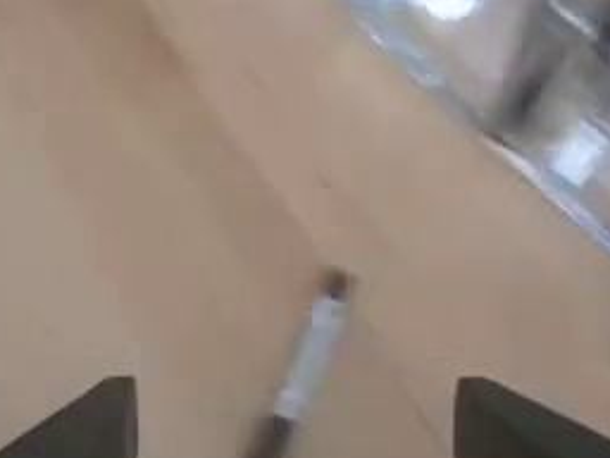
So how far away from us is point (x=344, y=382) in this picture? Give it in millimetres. Approx. 162 mm.
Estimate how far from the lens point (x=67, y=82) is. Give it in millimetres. Approx. 185 mm.
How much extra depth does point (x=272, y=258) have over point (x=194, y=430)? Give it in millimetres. Approx. 25 mm.
